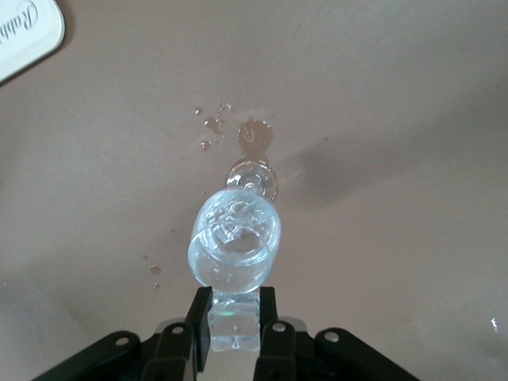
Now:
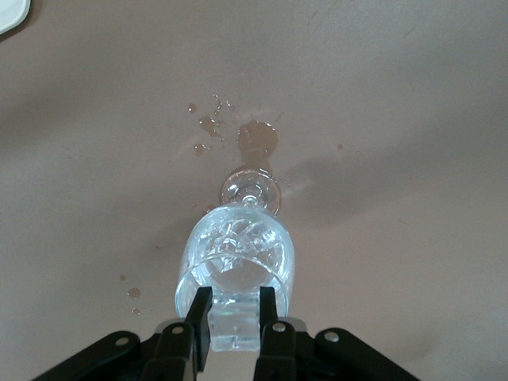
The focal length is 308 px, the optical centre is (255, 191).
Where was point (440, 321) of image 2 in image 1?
[424, 291]
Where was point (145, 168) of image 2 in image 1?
[161, 163]
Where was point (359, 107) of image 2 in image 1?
[341, 104]
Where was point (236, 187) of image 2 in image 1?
[238, 177]
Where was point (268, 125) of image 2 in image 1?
[264, 122]
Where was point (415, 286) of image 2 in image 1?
[399, 260]
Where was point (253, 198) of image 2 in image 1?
[253, 185]
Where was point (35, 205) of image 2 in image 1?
[71, 197]
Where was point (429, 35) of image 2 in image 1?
[399, 39]
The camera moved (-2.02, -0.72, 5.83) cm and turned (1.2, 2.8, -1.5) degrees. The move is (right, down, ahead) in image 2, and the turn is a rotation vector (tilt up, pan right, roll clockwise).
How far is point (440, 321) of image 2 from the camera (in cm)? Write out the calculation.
Match in image 1: (424, 291)
Lens distortion: small
Without the rotation = (424, 291) rotated by (-1.2, -2.8, 1.5) degrees = (403, 300)
Disparity in x = 403 - 440 = -37 px
Pixels from centre = 403 - 255 = 148 px
Depth = (focal length * move right - pixels from centre * move ahead) / disparity = (308 * (-2.02) - 148 * 5.83) / (-37) = (-622.16 - 862.84) / (-37) = -1485 / (-37) = 40.1 cm
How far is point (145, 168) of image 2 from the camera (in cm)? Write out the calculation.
Match in image 1: (161, 163)
Lens distortion: small
Without the rotation = (161, 163) rotated by (-1.2, -2.8, 1.5) degrees = (145, 166)
Disparity in y = 166 - 168 = -2 px, too small to triangulate
Depth ~ 35.7 cm
